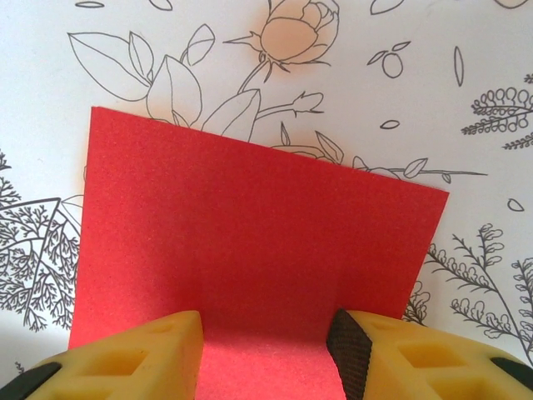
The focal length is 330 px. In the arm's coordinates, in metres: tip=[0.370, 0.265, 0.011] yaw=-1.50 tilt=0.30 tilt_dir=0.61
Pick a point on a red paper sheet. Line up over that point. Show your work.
Red paper sheet: at (265, 239)
Spot straight below the gripper: (273, 323)
Error right in the picture ~ -0.001 m
Error up in the picture ~ 0.025 m
Picture right, in the arm's axes = (cos(yaw), sin(yaw)) = (cos(-1.50), sin(-1.50)) = (0.071, -0.997)
Picture up, in the arm's axes = (-sin(yaw), cos(yaw)) = (0.997, 0.071)
Move = error right * picture right + error up * picture up = -0.001 * (0.071, -0.997) + 0.025 * (0.997, 0.071) = (0.025, 0.003) m
New position = tip + move = (0.370, 0.265) + (0.025, 0.003) = (0.395, 0.268) m
Distance to move = sqrt(0.025**2 + 0.003**2) = 0.025 m
Lined up before the move (within 0.02 m)? 0.025 >= 0.02, so no
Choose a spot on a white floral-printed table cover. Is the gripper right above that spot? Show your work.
White floral-printed table cover: at (410, 91)
Spot straight below the gripper: (273, 323)
Error right in the picture ~ 0.033 m
Error up in the picture ~ 0.062 m
Picture right, in the arm's axes = (cos(yaw), sin(yaw)) = (cos(-1.50), sin(-1.50)) = (0.071, -0.997)
Picture up, in the arm's axes = (-sin(yaw), cos(yaw)) = (0.997, 0.071)
Move = error right * picture right + error up * picture up = 0.033 * (0.071, -0.997) + 0.062 * (0.997, 0.071) = (0.064, -0.028) m
New position = tip + move = (0.370, 0.265) + (0.064, -0.028) = (0.434, 0.237) m
Distance to move = sqrt(0.064**2 + (-0.028)**2) = 0.070 m
Lined up (within 0.02 m)? 0.070 >= 0.02, so no
